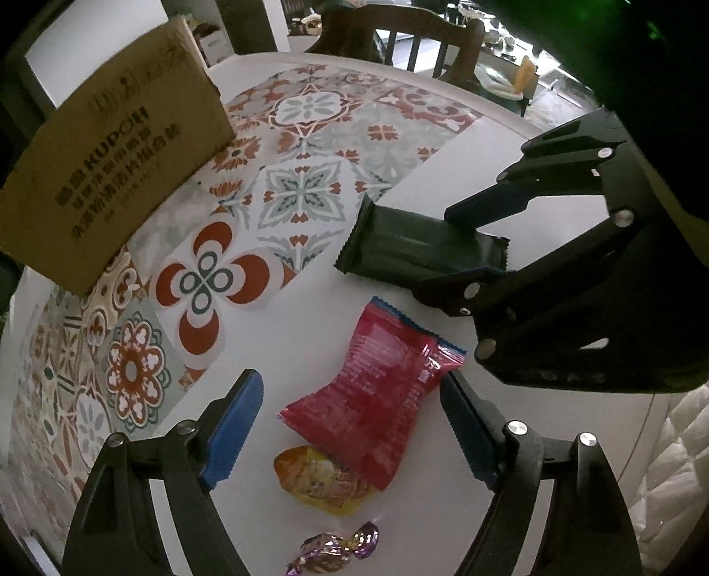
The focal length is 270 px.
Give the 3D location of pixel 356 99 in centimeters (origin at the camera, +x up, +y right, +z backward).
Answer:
(20.7, 0.6, -22.4)

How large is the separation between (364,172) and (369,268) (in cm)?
8.4

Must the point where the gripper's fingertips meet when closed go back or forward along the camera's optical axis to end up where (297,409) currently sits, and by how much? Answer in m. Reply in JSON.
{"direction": "back", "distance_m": 0.023}

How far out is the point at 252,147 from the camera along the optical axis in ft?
0.685

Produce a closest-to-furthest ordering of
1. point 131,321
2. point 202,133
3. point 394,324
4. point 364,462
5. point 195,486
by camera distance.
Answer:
point 195,486, point 364,462, point 394,324, point 131,321, point 202,133

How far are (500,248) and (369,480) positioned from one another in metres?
0.141

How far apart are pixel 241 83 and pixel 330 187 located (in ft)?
1.004

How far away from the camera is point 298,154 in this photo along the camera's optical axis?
0.196m

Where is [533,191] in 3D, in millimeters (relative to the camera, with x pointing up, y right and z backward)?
(52, 86, -100)

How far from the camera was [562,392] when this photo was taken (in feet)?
0.376

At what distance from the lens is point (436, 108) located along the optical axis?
8.20 inches

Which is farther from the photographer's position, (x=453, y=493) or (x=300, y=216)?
(x=300, y=216)

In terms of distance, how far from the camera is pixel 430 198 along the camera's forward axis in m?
0.167

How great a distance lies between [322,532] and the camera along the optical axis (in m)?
0.103

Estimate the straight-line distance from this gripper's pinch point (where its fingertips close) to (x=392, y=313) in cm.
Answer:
3.6

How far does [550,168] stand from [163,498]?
0.283 metres

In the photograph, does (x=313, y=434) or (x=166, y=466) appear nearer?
(x=166, y=466)

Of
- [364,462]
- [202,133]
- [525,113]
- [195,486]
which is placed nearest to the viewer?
[195,486]

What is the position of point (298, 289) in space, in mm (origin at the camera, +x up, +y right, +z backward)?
(7, -30, -153)

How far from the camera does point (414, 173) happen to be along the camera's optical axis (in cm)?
17.6

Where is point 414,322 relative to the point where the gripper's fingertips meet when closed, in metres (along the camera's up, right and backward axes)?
(0.024, 0.033, -0.008)

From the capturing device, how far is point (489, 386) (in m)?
0.123

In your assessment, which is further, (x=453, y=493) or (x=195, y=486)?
(x=453, y=493)

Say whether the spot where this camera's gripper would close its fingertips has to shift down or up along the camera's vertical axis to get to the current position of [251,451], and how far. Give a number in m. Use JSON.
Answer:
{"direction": "down", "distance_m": 0.045}

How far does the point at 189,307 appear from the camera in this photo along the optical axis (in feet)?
0.515

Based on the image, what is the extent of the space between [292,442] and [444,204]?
168mm

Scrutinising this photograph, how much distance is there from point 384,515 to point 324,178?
21.4 centimetres
